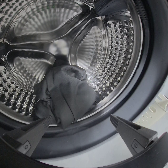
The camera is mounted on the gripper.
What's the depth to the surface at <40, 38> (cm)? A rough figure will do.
~16 cm
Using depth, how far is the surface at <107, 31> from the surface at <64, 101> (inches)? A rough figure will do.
~14 in
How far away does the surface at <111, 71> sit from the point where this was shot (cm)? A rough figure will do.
~30 cm
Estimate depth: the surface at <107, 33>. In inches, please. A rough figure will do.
~10 in
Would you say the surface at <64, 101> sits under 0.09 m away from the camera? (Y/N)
N
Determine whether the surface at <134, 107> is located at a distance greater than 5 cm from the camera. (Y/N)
Y
